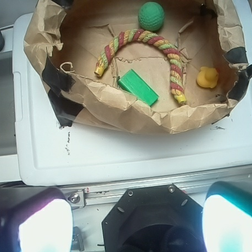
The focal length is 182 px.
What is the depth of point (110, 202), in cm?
28.0
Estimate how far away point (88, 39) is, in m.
0.29
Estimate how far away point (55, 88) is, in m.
0.19
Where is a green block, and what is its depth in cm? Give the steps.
Location: (138, 88)
Endpoints: (123, 75), (154, 104)
Size in pixels = sqrt((154 - 123)^2 + (104 - 75)^2) = 42 px
Physical size ≈ 6.3 cm
Distance from the camera = focal length * physical size / size in pixels = 182 * 6.3 / 42 = 27.3 cm
